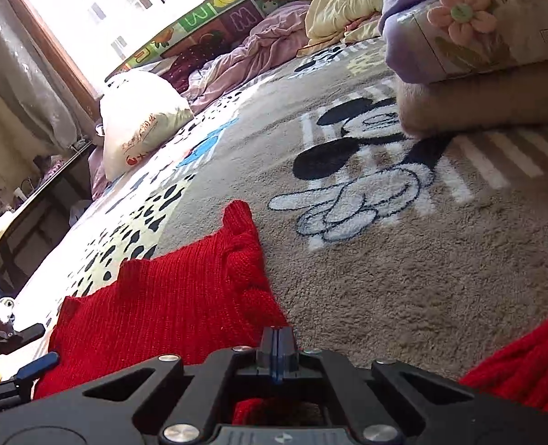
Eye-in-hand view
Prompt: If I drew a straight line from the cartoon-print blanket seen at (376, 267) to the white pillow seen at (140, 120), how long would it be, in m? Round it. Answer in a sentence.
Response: The segment joining the cartoon-print blanket seen at (376, 267) and the white pillow seen at (140, 120) has a length of 1.05 meters.

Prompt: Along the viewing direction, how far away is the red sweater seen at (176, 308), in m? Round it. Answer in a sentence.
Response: The depth of the red sweater seen at (176, 308) is 0.23 meters.

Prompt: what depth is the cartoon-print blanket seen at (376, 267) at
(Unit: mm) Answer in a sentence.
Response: From the viewpoint of this photo, the cartoon-print blanket seen at (376, 267) is 171 millimeters away.

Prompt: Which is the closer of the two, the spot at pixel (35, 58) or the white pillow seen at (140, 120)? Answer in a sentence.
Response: Between the spot at pixel (35, 58) and the white pillow seen at (140, 120), the one closer to the camera is the white pillow seen at (140, 120).

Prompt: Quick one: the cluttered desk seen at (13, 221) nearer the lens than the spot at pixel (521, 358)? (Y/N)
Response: N

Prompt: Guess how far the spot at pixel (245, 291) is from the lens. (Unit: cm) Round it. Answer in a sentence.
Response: From where the picture was taken, the spot at pixel (245, 291) is about 20 centimeters away.

